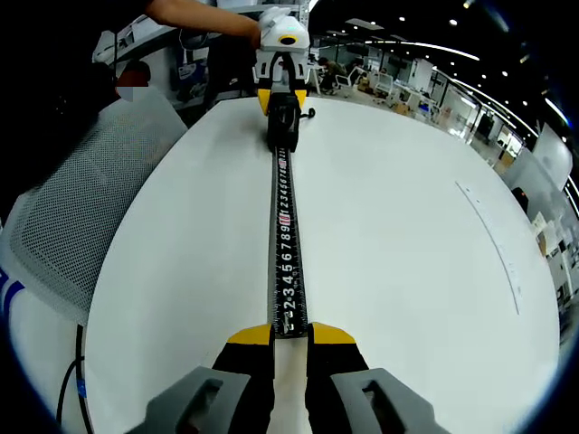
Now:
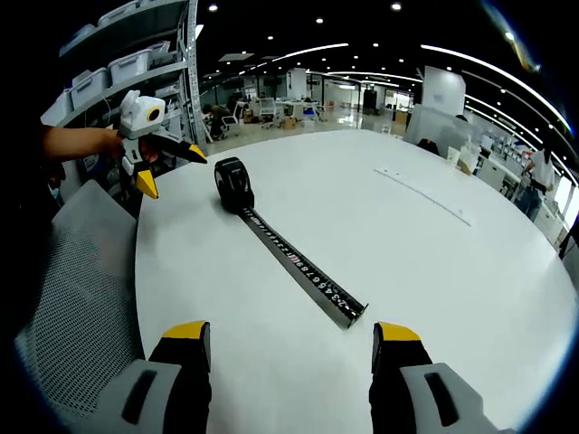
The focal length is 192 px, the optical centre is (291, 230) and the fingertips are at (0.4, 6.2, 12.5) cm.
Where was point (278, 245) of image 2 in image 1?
[281, 197]
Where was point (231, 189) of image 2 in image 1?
[274, 124]
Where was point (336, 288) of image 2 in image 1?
[298, 282]
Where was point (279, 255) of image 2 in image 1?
[273, 207]
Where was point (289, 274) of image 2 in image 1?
[268, 232]
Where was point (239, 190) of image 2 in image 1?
[281, 127]
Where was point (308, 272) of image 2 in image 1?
[286, 243]
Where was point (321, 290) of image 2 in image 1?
[280, 273]
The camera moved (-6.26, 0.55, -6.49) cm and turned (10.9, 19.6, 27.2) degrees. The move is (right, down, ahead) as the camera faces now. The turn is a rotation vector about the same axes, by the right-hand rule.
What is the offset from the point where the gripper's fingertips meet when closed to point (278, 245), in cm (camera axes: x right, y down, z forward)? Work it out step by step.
Same point in image 1: (281, 197)
Lens distortion: small
Corrected for the turn = (281, 197) rotated by (-10.9, -19.6, -27.2) degrees = (207, 257)
Shift in x = 207 - 278 = -71 px
Pixels from centre = 207 - 291 = -84 px
Depth = (focal length * move right - pixels from centre * move ahead) / shift = (192 * (-6.26) - (-84) * (-6.49)) / (-71) = (-1201.92 - 545.16) / (-71) = -1747.08 / (-71) = 24.6 cm
Right of the camera = (x - centre x) * depth / focal length = (278 - 291) * 24.6 / 192 = -1.7 cm
Down from the camera = (y - centre y) * depth / focal length = (245 - 230) * 24.6 / 192 = 1.9 cm
From the fingertips = (right, down, depth) - fingertips = (-1.7, 1.9, 24.6) - (0.4, 6.2, 12.5) = (-2.1, -4.3, 12.1) cm
Would the fingertips close on that exact spot? no
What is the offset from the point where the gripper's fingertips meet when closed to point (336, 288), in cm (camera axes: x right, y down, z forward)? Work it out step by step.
Same point in image 1: (298, 282)
Lens distortion: small
Corrected for the turn = (298, 282) rotated by (-10.9, -19.6, -27.2) degrees = (266, 331)
Shift in x = 266 - 336 = -70 px
Pixels from centre = 266 - 291 = -25 px
Depth = (focal length * move right - pixels from centre * move ahead) / shift = (192 * (-6.26) - (-25) * (-6.49)) / (-70) = (-1201.92 - 162.25) / (-70) = -1364.17 / (-70) = 19.5 cm
Right of the camera ≈ 4.8 cm
Down from the camera ≈ 6.2 cm
From the fingertips = (right, down, depth) - fingertips = (4.8, 6.2, 19.5) - (0.4, 6.2, 12.5) = (4.4, 0.0, 7.0) cm
Would the fingertips close on that exact spot? no
